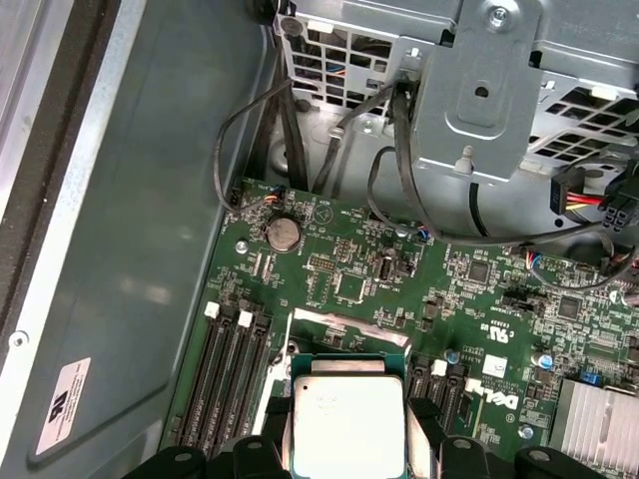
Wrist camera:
the cpu at column 346, row 424 / the spot at pixel column 484, row 438 distance: 0.136 m
depth of the spot at pixel column 85, row 131: 0.104 m
the spot at pixel column 529, row 458 → the spot at pixel column 85, row 131 length: 0.140 m
